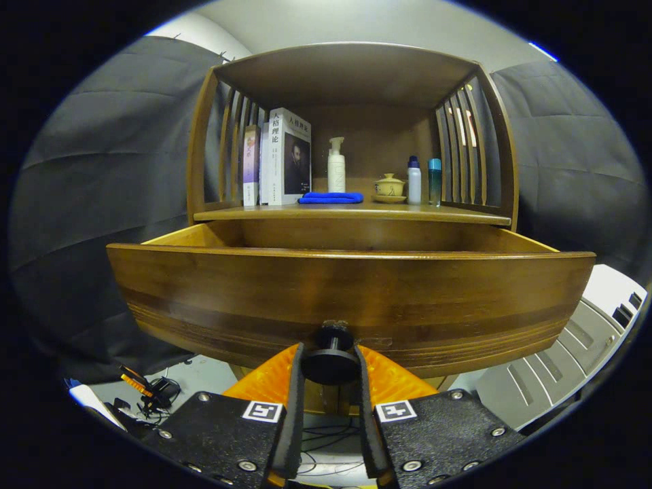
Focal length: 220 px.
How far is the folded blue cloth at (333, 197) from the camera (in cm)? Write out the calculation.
Physical span ≈ 14.3 cm
Opposite edges: (301, 197), (363, 197)
Span in pixels = 363 − 301 = 62 px
Depth = focal length × physical span ÷ span in pixels = 220 × 14.3 ÷ 62 = 50.7 cm
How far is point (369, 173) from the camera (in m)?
0.609
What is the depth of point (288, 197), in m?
0.474
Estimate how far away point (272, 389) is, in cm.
8.2
